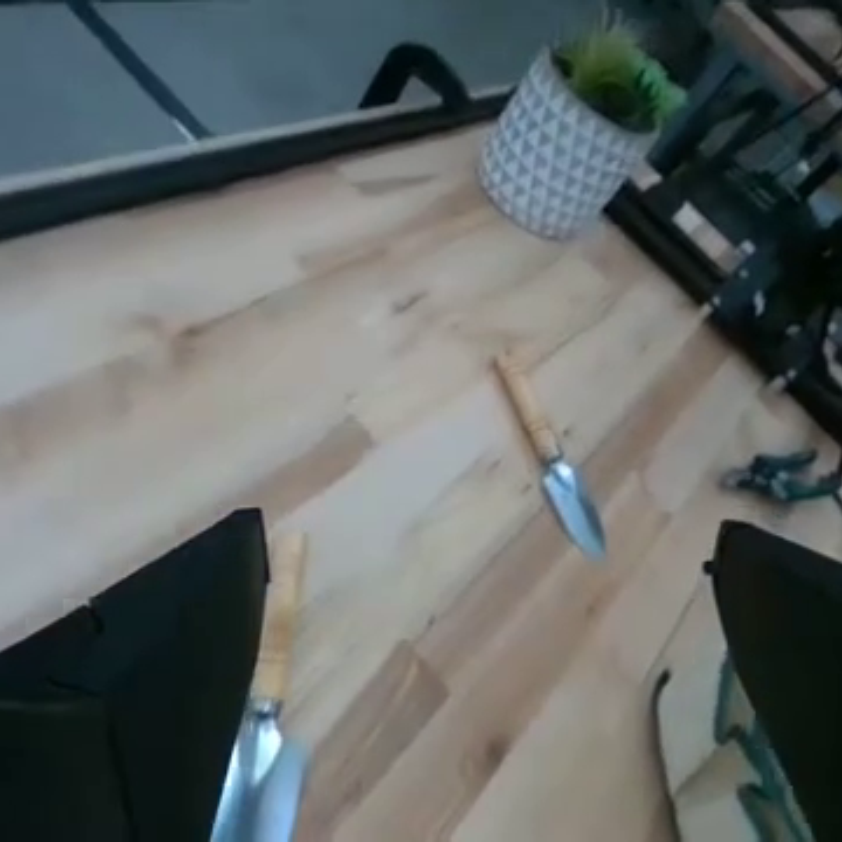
Input: The pale wooden handle at <288, 550> — how far ahead of the fingertips along the approach axis? A rough figure will do.
Output: 258 millimetres.
Input: Before grasping the pale wooden handle at <288, 550>, does the gripper need to go left? Return a boolean.
Output: True
